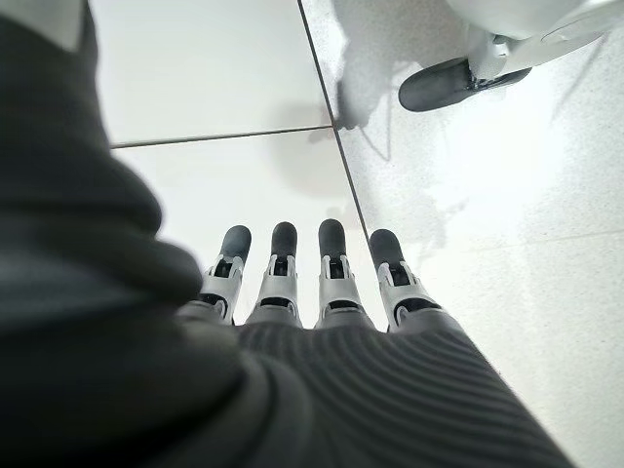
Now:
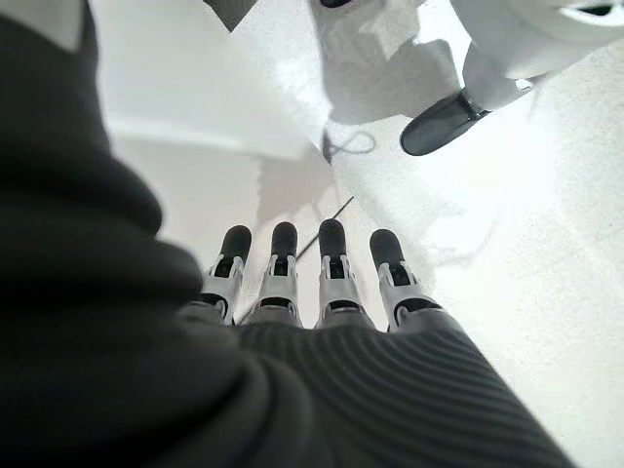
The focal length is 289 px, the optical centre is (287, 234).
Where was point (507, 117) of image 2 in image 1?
[503, 99]
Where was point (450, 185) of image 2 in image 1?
[426, 151]
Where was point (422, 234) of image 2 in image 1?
[385, 189]
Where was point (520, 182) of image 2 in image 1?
[486, 168]
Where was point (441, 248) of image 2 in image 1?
[395, 206]
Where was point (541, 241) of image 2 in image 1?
[481, 227]
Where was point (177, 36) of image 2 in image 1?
out of view
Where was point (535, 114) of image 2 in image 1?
[529, 106]
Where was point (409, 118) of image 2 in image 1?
[416, 69]
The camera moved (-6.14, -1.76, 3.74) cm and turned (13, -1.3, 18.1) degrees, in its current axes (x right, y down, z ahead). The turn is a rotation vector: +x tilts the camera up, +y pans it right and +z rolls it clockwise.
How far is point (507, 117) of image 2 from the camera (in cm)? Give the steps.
In image 1: (503, 99)
Lens distortion: small
Without the rotation = (503, 99) rotated by (-13, 1.3, -18.1) degrees = (453, 115)
Shift in x = 453 − 507 = -54 px
Pixels from centre = 453 − 287 = 166 px
Depth = (focal length × move right − pixels from centre × move ahead) ÷ shift = (289 × (-6.14) − 166 × 3.74) ÷ (-54) = (-1774.46 − 620.84) ÷ (-54) = -2395.3 ÷ (-54) = 44.4 cm
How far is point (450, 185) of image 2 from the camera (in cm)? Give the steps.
In image 1: (426, 151)
Lens distortion: small
Without the rotation = (426, 151) rotated by (-13, 1.3, -18.1) degrees = (405, 179)
Shift in x = 405 − 450 = -45 px
Pixels from centre = 405 − 287 = 118 px
Depth = (focal length × move right − pixels from centre × move ahead) ÷ shift = (289 × (-6.14) − 118 × 3.74) ÷ (-45) = (-1774.46 − 441.32) ÷ (-45) = -2215.78 ÷ (-45) = 49.2 cm
